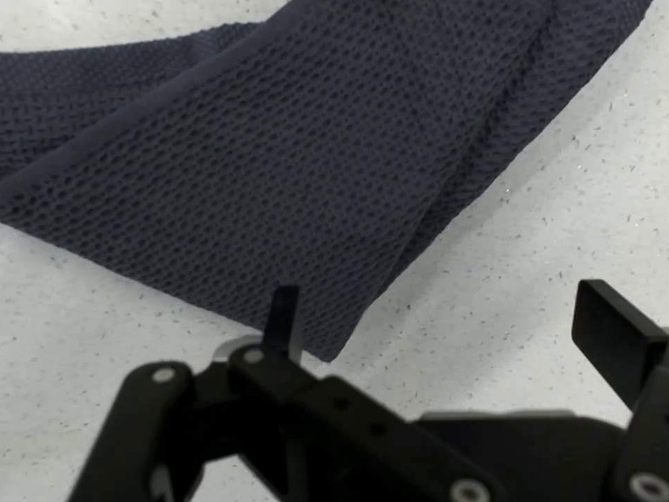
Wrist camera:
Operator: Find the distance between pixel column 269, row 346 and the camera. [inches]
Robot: Approximately 4.7 inches.
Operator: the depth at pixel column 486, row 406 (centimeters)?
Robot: Its depth is about 33.3 centimeters.
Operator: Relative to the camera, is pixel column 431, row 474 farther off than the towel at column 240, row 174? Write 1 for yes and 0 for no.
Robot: 0
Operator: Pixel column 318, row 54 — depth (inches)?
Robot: Estimated at 8.6 inches.
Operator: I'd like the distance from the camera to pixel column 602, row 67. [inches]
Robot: 9.8 inches from the camera.
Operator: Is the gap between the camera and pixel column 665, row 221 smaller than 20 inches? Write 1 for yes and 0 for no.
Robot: 1
